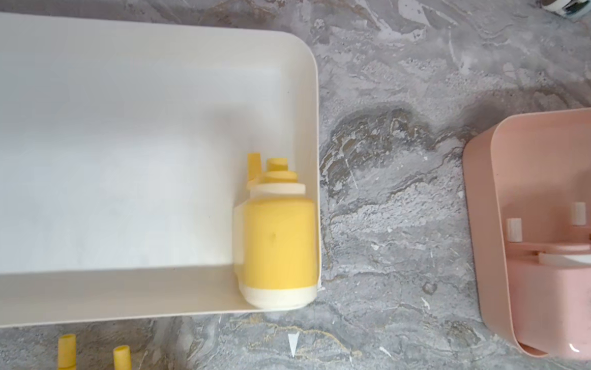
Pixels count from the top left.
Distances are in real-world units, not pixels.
What's the spatial distance between point [510, 231] and point [209, 97]? Round it. Use a full sentence.
=> The real-world distance between point [510, 231] and point [209, 97] is approximately 28 cm.
Find the depth of the white box at [102, 29]. Round it. Use a full sentence.
=> From where the picture was taken, the white box at [102, 29] is about 23 cm away.
Which of point [423, 45] and point [209, 97] is at the greater distance from the camera? Use a full sentence.
=> In terms of distance to the camera, between point [423, 45] and point [209, 97] the larger belongs to point [423, 45].
Estimate depth: point [510, 231]. Round it. Use a full sentence.
=> As far as I can tell, point [510, 231] is 31 cm from the camera.
What's the camera's distance to point [555, 349]? Round it. Use a full sentence.
=> The range from the camera to point [555, 349] is 25 cm.
Out of point [144, 111] and point [476, 137], which one is the farther away? Use a full sentence.
=> Between point [144, 111] and point [476, 137], the greater distance from the camera belongs to point [476, 137].
What is the depth value of point [42, 77]? Round it. Use a full sentence.
=> Point [42, 77] is at a depth of 25 cm.
